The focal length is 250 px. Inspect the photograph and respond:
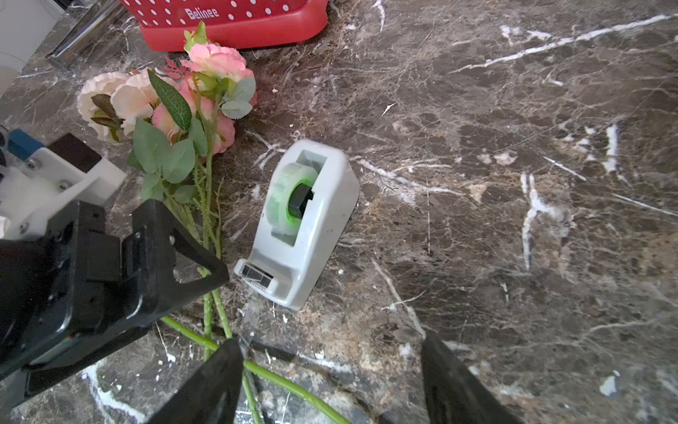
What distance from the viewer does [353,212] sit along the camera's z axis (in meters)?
0.221

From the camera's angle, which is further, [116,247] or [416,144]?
[416,144]

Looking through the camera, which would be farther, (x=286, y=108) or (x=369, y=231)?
(x=286, y=108)

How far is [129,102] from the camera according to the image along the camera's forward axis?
245 mm

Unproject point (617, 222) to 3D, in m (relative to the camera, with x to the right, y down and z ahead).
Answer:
(0.190, 0.006, 0.178)

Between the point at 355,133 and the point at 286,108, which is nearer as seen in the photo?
the point at 355,133

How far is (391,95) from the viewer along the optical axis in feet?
0.833

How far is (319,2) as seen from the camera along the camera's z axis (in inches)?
10.75

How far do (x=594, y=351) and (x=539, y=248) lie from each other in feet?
0.202

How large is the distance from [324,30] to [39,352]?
353 millimetres

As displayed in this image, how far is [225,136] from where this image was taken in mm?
264

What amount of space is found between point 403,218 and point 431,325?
76 millimetres

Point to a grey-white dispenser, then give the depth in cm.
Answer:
(303, 221), 18.2 cm

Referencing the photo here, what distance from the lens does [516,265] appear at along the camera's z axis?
182 millimetres

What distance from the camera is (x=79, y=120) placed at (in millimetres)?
358

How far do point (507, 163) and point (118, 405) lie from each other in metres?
0.372

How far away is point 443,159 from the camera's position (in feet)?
0.722

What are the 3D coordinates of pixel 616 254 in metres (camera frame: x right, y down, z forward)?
(0.182, 0.026, 0.172)
